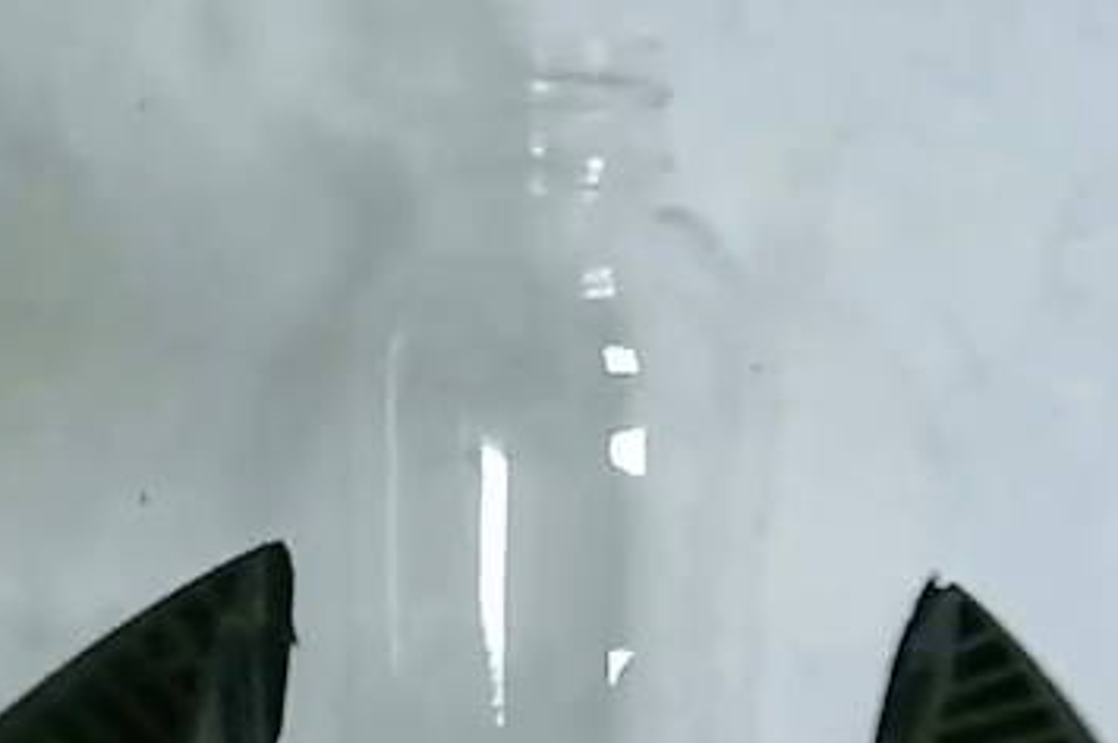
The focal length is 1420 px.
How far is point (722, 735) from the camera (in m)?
0.169
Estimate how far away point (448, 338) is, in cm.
15.9
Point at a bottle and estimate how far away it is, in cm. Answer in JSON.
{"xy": [555, 448], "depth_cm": 16.2}
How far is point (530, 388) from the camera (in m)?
0.161
